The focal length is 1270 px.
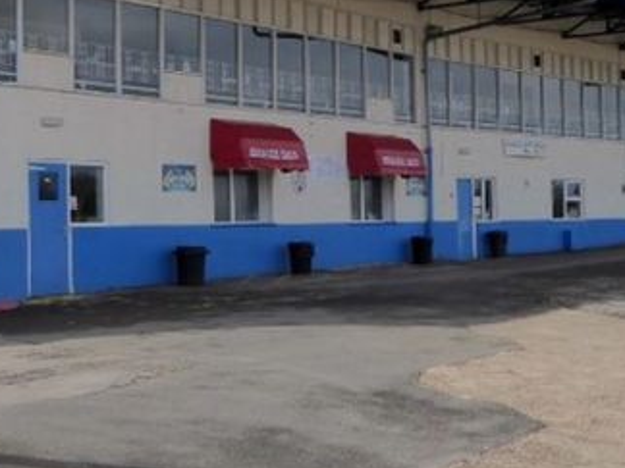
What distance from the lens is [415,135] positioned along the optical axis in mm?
31065

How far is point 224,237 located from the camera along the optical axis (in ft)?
82.9

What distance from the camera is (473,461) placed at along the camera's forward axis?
10295 mm

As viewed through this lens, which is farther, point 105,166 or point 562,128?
point 562,128

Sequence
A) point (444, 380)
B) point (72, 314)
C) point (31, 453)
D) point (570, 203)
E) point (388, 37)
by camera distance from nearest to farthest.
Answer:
1. point (31, 453)
2. point (444, 380)
3. point (72, 314)
4. point (388, 37)
5. point (570, 203)

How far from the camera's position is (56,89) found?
21632mm

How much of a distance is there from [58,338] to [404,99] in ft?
52.9

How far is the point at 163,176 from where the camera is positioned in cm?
2379

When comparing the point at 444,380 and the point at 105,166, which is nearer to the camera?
the point at 444,380

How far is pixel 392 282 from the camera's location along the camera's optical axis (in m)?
25.1

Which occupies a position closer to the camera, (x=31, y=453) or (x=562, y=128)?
(x=31, y=453)

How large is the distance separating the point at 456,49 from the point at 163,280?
1264 cm

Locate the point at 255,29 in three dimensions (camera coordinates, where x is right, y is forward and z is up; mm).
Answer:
(-1201, 26542, 4322)

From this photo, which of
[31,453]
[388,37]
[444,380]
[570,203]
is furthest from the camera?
[570,203]

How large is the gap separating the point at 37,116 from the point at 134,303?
3554 millimetres

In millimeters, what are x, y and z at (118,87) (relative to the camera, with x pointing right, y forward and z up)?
(-3531, 22982, 2679)

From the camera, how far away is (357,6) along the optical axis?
29476mm

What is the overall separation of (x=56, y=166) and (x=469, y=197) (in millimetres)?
14077

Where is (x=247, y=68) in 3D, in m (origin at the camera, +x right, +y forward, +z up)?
(-1.35, 26.28, 3.47)

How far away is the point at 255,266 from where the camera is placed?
85.4ft

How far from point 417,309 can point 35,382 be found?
8.34 meters

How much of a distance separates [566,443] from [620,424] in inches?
49.6

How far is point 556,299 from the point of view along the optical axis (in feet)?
72.5
